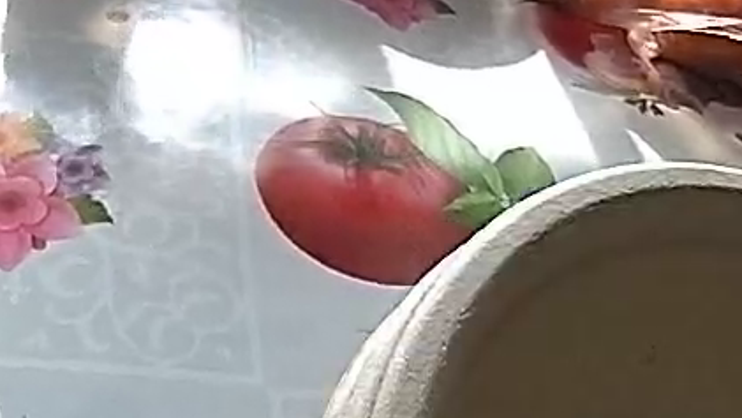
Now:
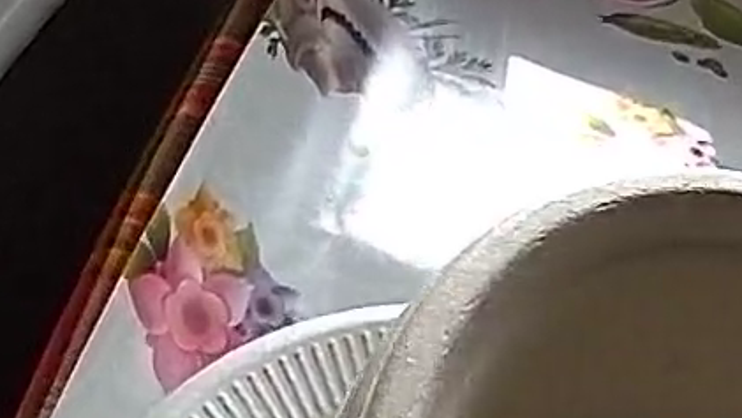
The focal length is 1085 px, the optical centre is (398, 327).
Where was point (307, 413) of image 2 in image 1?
out of view
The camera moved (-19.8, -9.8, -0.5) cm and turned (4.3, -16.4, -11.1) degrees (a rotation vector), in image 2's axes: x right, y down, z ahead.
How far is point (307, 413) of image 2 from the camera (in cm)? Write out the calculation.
Match in image 1: out of view, so can't triangulate
Depth by eye ≈ 24.2 cm
